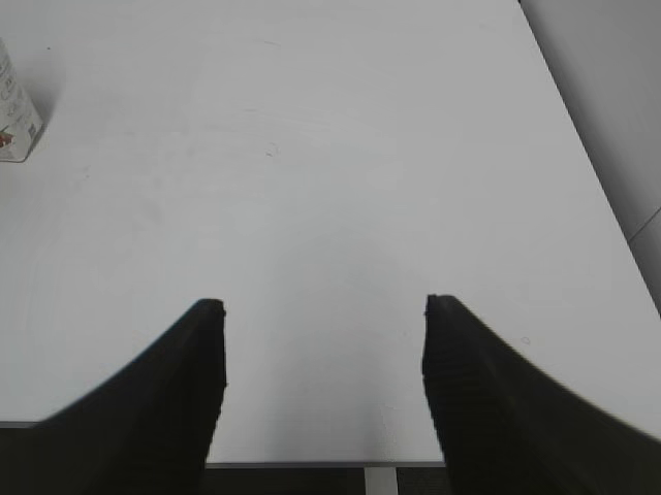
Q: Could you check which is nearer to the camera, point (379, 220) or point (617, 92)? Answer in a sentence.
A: Point (379, 220) is closest.
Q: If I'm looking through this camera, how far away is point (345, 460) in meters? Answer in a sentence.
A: Its depth is about 0.321 meters.
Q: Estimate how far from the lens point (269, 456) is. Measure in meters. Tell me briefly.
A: Maybe 0.317 meters.
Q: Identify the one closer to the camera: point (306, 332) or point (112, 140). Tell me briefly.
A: Point (306, 332), it seems.
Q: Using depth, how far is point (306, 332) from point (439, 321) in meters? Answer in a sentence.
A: It's about 0.271 meters.
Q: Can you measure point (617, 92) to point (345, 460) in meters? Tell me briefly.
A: Best guess: 0.472 meters.
